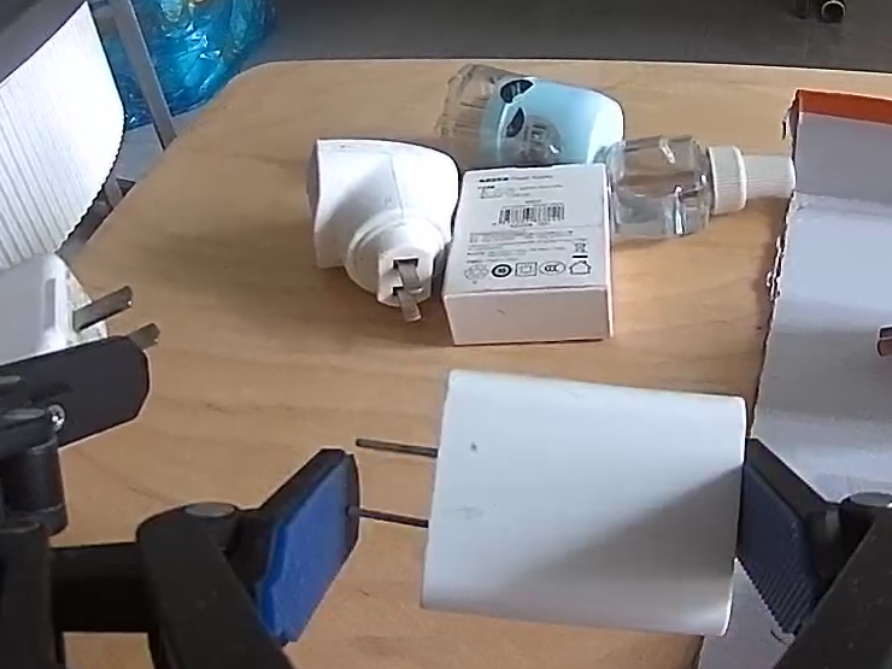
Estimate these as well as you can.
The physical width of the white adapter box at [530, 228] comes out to 5.6cm.
